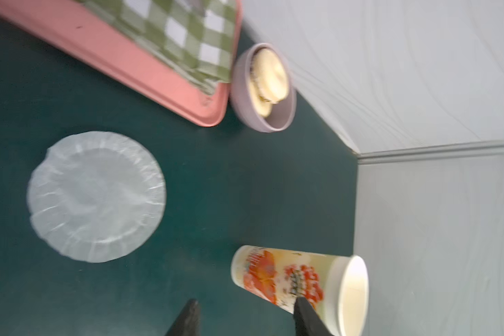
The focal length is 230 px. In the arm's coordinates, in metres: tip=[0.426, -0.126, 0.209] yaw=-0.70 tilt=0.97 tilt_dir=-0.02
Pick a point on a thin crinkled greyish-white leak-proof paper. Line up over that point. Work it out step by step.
Thin crinkled greyish-white leak-proof paper: pixel (95, 196)
Going straight down, the gripper lands at: (98, 253)
Offset right in the picture ≈ -0.004 m
Offset up in the picture ≈ 0.050 m
Picture right, in the arm's axes = (cos(yaw), sin(yaw)) = (cos(-0.70), sin(-0.70)) = (0.765, -0.644)
Picture up, in the arm's axes = (-sin(yaw), cos(yaw)) = (0.644, 0.765)
Move = offset right × picture right + offset up × picture up = -0.004 × (0.765, -0.644) + 0.050 × (0.644, 0.765) = (0.029, 0.041) m
New position = tip + move = (0.426, -0.126) + (0.029, 0.041) = (0.455, -0.085) m
Length of the move = √(0.029² + 0.041²) = 0.050 m
Lined up before the move (within 0.02 m)? 0.050 ≥ 0.02, so no
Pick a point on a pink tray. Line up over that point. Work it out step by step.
Pink tray: pixel (36, 6)
Going straight down, the gripper lands at: (98, 253)
Offset right in the picture ≈ -0.056 m
Offset up in the picture ≈ 0.196 m
Picture right, in the arm's axes = (cos(yaw), sin(yaw)) = (cos(-0.70), sin(-0.70)) = (0.765, -0.644)
Picture up, in the arm's axes = (-sin(yaw), cos(yaw)) = (0.644, 0.765)
Move = offset right × picture right + offset up × picture up = -0.056 × (0.765, -0.644) + 0.196 × (0.644, 0.765) = (0.083, 0.186) m
New position = tip + move = (0.426, -0.126) + (0.083, 0.186) = (0.509, 0.060) m
Length of the move = √(0.083² + 0.186²) = 0.204 m
Lined up before the move (within 0.02 m)? 0.204 ≥ 0.02, so no
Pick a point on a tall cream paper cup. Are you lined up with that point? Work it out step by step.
Tall cream paper cup: pixel (281, 275)
Going straight down, the gripper lands at: (98, 253)
Offset right in the picture ≈ 0.167 m
Offset up in the picture ≈ -0.038 m
Picture right, in the arm's axes = (cos(yaw), sin(yaw)) = (cos(-0.70), sin(-0.70)) = (0.765, -0.644)
Picture up, in the arm's axes = (-sin(yaw), cos(yaw)) = (0.644, 0.765)
Move = offset right × picture right + offset up × picture up = 0.167 × (0.765, -0.644) + (-0.038) × (0.644, 0.765) = (0.103, -0.137) m
New position = tip + move = (0.426, -0.126) + (0.103, -0.137) = (0.529, -0.263) m
Length of the move = √(0.103² + (-0.137)²) = 0.171 m
Lined up (within 0.02 m)? 0.171 ≥ 0.02, so no
